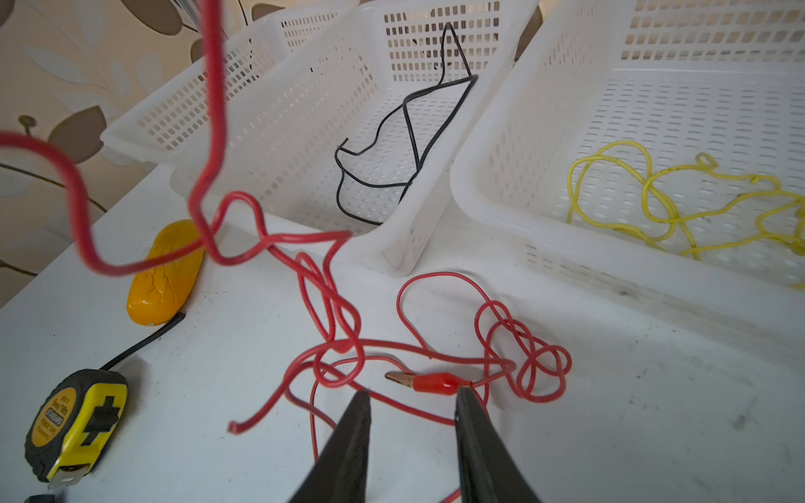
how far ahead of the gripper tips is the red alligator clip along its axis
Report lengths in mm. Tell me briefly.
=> The red alligator clip: 76 mm.
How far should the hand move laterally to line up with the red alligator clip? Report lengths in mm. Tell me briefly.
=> Estimate: 20 mm right.
